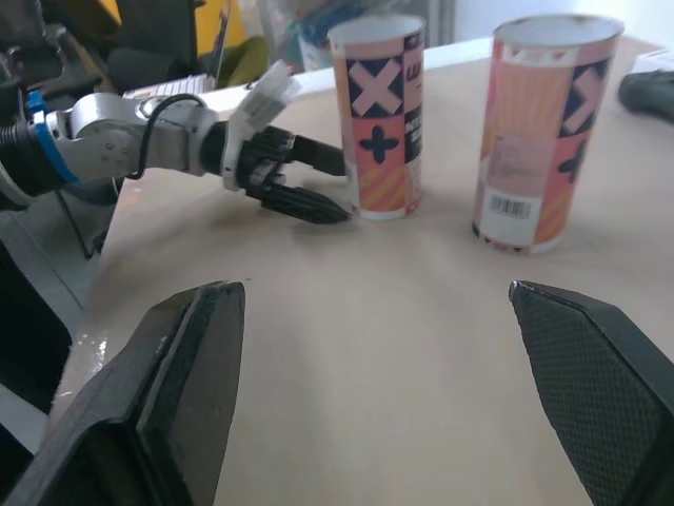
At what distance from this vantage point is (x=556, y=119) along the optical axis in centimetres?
24.1

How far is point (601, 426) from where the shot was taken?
2.69 inches

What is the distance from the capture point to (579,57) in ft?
0.724

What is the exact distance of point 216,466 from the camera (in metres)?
0.072

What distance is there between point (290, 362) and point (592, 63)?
0.245 m

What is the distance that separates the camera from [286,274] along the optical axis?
319mm

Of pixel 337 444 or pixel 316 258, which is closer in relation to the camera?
pixel 337 444

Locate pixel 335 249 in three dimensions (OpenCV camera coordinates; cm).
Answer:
(-0.3, -0.6, 33.5)

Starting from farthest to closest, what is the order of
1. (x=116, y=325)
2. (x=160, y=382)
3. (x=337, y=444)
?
1. (x=116, y=325)
2. (x=337, y=444)
3. (x=160, y=382)

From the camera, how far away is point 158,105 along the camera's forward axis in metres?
0.344

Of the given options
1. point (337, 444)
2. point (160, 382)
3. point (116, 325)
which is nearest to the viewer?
point (160, 382)

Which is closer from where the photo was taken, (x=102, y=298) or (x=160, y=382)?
(x=160, y=382)

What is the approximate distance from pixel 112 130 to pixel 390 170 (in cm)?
22.8

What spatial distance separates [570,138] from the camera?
25.0cm

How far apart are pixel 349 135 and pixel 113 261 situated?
0.239 meters

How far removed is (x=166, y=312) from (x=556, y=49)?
0.788ft

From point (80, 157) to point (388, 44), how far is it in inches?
10.15

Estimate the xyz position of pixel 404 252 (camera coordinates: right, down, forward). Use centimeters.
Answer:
(5.2, -0.3, 32.2)

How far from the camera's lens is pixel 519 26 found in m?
0.253

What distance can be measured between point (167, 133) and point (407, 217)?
21.9 cm

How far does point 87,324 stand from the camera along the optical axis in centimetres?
31.3

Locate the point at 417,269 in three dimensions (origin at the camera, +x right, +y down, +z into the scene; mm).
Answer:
(58, 9, 306)

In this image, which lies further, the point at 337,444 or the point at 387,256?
the point at 387,256
